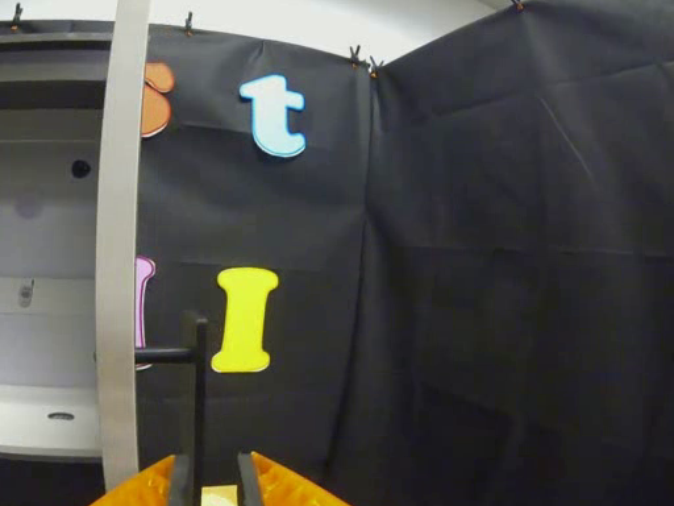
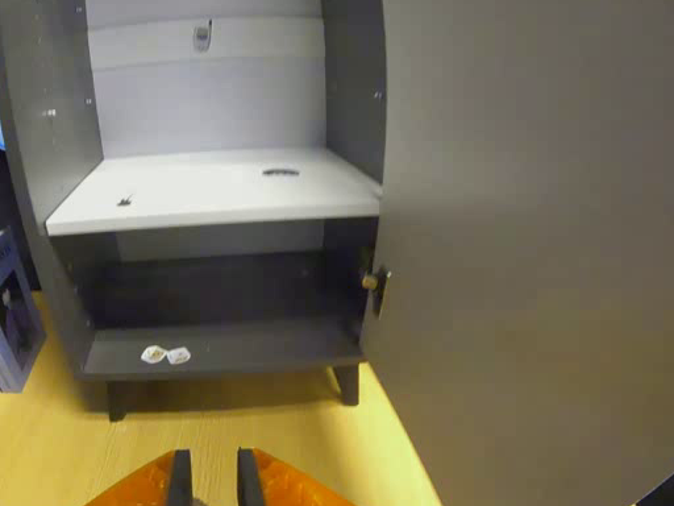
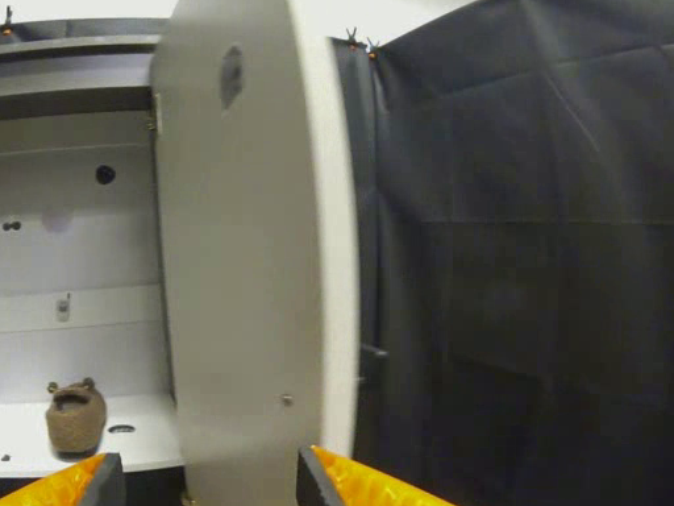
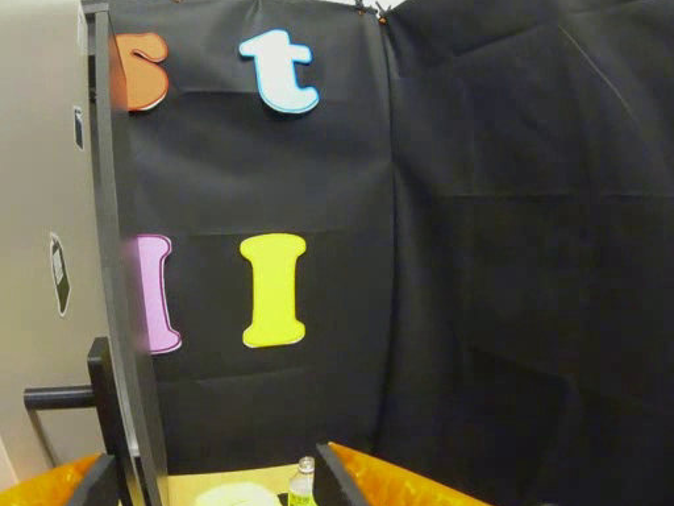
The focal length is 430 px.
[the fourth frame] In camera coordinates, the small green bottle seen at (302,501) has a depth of 0.556 meters.
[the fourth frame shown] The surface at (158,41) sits 0.841 meters from the camera.
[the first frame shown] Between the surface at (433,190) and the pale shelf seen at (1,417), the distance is 1.001 meters.
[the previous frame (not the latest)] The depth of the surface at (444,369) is 1.033 meters.
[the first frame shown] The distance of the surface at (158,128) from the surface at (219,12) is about 0.466 meters.
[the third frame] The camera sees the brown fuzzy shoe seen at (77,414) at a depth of 0.449 meters.
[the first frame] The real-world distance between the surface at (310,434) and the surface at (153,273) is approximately 0.687 meters.
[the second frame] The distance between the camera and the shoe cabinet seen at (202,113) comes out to 0.572 meters.
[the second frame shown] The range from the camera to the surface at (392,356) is 0.406 meters.
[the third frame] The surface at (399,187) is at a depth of 1.148 meters.
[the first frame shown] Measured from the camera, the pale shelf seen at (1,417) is 0.432 meters away.
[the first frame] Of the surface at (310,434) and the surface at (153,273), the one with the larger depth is the surface at (310,434).
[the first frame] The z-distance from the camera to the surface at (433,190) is 1.004 meters.
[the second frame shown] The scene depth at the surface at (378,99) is 0.432 meters.
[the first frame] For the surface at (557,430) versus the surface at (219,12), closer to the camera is the surface at (557,430).
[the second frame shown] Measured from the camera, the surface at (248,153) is 0.593 meters away.
